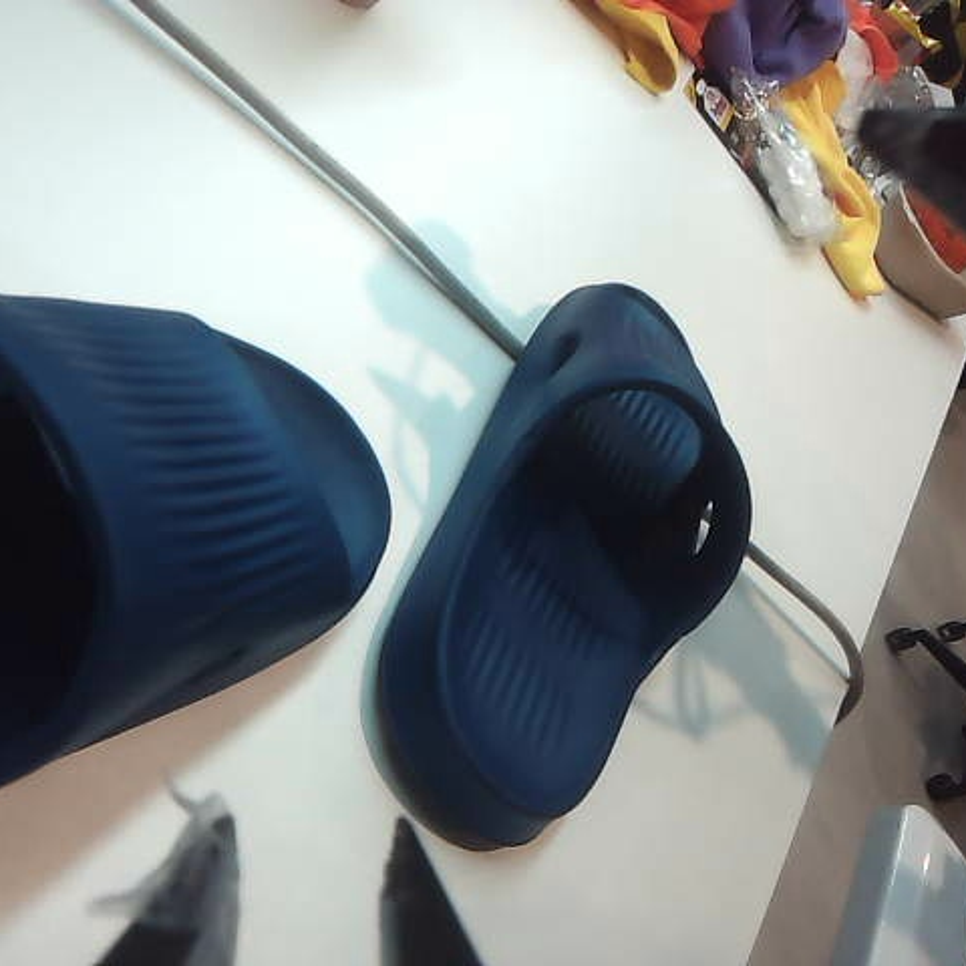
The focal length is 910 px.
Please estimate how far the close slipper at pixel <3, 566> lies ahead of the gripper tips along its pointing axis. About 11.3 cm
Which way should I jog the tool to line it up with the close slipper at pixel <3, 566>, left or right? Left
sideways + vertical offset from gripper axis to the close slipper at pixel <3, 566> 8.5 cm left, 4.1 cm down
